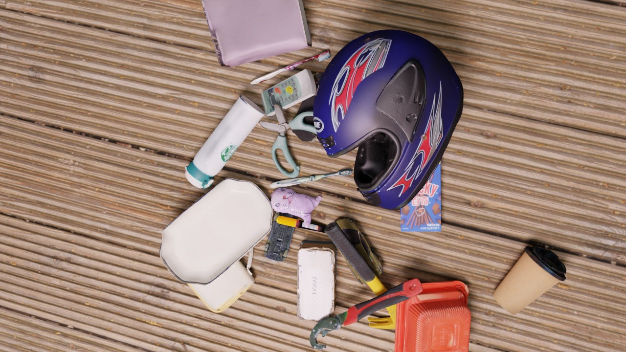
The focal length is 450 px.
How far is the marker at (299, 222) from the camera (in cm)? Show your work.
Opposite edges: (275, 219), (324, 228)
Physical size parallel to the image plane ≈ 11.1 cm
Size in pixels = sqrt((324 - 275)^2 + (228 - 219)^2) = 50 px
Distance = focal length * physical size / size in pixels = 450 * 11.1 / 50 = 99.9 cm
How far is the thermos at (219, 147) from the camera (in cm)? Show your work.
Opposite edges: (254, 103), (191, 184)
Physical size parallel to the image plane ≈ 22.8 cm
Size in pixels = sqrt((254 - 191)^2 + (184 - 103)^2) = 103 px
Distance = focal length * physical size / size in pixels = 450 * 22.8 / 103 = 99.6 cm
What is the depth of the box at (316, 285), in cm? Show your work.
Opposite edges: (317, 240), (315, 321)
Physical size parallel to the image plane ≈ 18.0 cm
Size in pixels = sqrt((317 - 315)^2 + (321 - 240)^2) = 81 px
Distance = focal length * physical size / size in pixels = 450 * 18.0 / 81 = 100.0 cm
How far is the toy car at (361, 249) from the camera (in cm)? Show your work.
Opposite edges: (342, 217), (378, 276)
Physical size parallel to the image plane ≈ 15.5 cm
Size in pixels = sqrt((378 - 342)^2 + (276 - 217)^2) = 69 px
Distance = focal length * physical size / size in pixels = 450 * 15.5 / 69 = 101.1 cm
